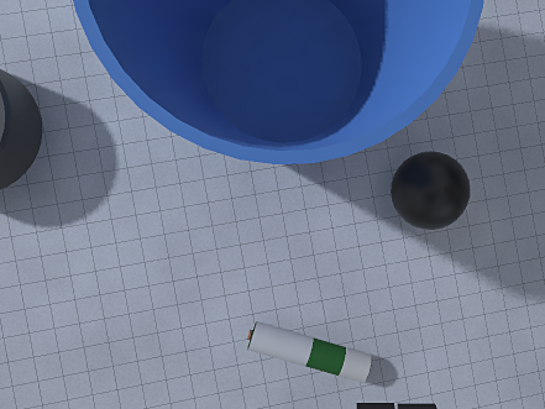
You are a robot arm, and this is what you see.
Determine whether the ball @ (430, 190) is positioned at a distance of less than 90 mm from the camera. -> no
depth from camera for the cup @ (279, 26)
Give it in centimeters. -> 20.2 cm
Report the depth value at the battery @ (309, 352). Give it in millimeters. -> 192 mm
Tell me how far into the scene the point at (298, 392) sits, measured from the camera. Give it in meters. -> 0.201 m
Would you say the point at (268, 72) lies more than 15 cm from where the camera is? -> yes
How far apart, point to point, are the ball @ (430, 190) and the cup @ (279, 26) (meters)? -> 0.082 m
